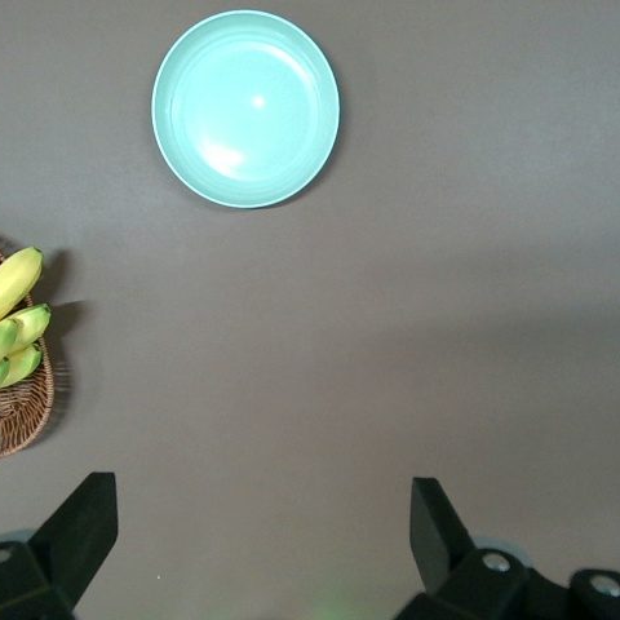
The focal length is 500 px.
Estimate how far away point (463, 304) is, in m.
0.580
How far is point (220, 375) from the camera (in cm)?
60.5
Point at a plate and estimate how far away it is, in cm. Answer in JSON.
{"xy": [244, 100], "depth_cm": 54.1}
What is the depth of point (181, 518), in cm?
64.4
